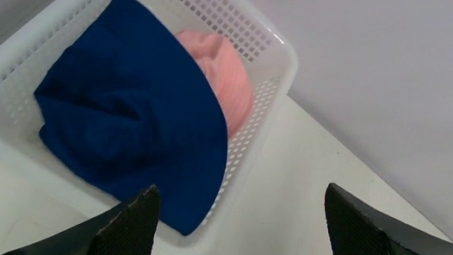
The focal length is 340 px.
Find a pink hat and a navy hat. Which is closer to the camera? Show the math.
Pink hat: at (220, 80), depth ≈ 43.8 cm
Navy hat: at (130, 118), depth ≈ 35.4 cm
Depths: 35.4 < 43.8
Closer to the camera: navy hat
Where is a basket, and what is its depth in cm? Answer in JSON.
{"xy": [264, 46], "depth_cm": 49.6}
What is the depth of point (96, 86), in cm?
36.9
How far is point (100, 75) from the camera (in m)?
0.371
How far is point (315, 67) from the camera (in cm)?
55.3
